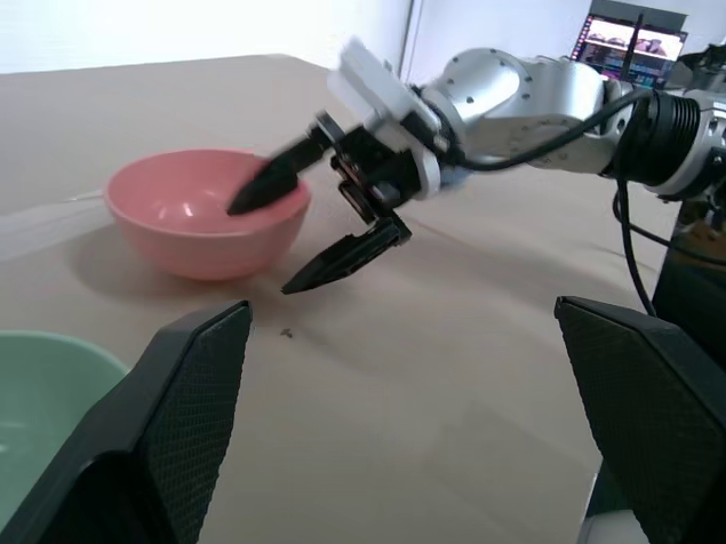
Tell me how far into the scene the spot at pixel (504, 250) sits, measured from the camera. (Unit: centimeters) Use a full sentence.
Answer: The spot at pixel (504, 250) sits 39 cm from the camera.
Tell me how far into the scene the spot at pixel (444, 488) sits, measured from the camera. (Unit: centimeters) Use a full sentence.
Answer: The spot at pixel (444, 488) sits 20 cm from the camera.
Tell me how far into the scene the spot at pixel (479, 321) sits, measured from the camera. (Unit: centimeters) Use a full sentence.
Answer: The spot at pixel (479, 321) sits 30 cm from the camera.
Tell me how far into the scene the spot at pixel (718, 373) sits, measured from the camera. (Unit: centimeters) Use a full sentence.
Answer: The spot at pixel (718, 373) sits 6 cm from the camera.
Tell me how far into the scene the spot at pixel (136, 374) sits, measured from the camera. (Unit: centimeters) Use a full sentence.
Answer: The spot at pixel (136, 374) sits 7 cm from the camera.
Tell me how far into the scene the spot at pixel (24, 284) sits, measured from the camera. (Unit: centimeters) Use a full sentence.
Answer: The spot at pixel (24, 284) sits 28 cm from the camera.
